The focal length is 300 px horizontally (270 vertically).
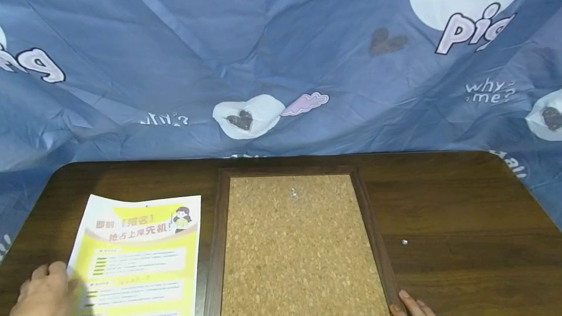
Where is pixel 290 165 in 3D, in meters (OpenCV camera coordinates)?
(0.020, 0.017, 0.648)

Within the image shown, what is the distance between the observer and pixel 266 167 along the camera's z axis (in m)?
0.644

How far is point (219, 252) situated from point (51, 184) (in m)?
0.421

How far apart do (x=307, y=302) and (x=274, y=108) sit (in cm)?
33.6

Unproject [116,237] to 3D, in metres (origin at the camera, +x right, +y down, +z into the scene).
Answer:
(-0.293, 0.157, 0.525)

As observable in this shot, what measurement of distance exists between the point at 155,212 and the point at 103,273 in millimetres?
133

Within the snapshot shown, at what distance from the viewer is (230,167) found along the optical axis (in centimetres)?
63.3

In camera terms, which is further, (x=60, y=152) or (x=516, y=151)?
(x=516, y=151)

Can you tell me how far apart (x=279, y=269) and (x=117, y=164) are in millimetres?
432

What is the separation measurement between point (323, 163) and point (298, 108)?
18.4cm

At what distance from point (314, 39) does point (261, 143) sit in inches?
11.10

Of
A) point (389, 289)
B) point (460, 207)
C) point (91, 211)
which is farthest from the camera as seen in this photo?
point (460, 207)

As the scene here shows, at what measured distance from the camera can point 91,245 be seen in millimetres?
496

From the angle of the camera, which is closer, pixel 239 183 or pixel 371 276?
pixel 371 276

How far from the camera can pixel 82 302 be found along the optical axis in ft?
1.484

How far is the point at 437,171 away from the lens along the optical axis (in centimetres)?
67.7

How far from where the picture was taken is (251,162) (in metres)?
0.653

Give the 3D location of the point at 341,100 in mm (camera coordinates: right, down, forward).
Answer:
(108, -116, 530)

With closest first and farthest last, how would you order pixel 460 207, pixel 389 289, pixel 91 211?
pixel 389 289 → pixel 91 211 → pixel 460 207

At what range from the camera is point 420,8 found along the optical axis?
0.397 metres

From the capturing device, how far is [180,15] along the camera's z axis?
0.920 feet

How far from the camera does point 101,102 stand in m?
0.413
